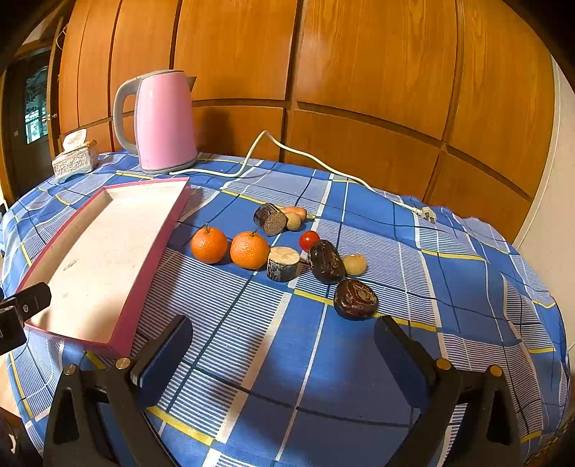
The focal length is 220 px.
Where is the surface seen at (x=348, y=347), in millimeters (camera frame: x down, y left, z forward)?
(82, -56, 170)

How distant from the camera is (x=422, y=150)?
40.5 centimetres

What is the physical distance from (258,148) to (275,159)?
0.172ft

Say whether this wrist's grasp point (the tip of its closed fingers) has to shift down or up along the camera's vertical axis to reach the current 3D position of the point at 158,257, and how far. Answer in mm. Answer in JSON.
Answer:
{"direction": "up", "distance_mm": 30}

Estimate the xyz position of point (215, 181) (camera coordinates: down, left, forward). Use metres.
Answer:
(-0.129, 0.125, 0.386)

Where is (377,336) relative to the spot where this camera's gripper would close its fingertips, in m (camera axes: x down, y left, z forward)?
(0.007, -0.047, -0.030)

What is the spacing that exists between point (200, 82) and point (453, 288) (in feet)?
2.384

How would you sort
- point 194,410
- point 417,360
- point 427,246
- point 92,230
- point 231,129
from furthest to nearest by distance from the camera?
1. point 231,129
2. point 427,246
3. point 92,230
4. point 194,410
5. point 417,360

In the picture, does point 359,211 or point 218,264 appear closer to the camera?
point 218,264

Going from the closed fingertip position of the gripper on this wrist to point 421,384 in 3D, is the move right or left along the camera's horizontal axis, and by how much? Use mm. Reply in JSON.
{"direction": "right", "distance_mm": 49}

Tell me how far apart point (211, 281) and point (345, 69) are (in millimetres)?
499

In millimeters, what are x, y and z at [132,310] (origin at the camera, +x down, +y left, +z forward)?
(49, 122, 145)

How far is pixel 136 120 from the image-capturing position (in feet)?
1.138

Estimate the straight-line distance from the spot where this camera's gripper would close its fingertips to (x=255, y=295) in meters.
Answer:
0.080

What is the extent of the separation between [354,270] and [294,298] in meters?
0.076

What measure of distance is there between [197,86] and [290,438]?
2.367 feet

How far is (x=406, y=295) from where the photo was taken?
224 millimetres

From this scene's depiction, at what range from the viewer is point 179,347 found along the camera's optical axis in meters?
0.088

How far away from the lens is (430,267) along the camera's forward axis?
0.270 meters

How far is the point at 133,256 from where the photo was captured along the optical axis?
0.702 ft

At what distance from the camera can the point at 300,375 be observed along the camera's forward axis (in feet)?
0.481

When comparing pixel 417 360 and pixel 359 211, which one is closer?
pixel 417 360

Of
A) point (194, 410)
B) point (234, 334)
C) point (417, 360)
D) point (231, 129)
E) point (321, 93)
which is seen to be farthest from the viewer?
point (231, 129)

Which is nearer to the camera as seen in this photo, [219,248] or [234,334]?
[234,334]

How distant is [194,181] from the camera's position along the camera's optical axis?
0.389m

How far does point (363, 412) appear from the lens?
4.79 inches

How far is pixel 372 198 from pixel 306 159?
20.2cm
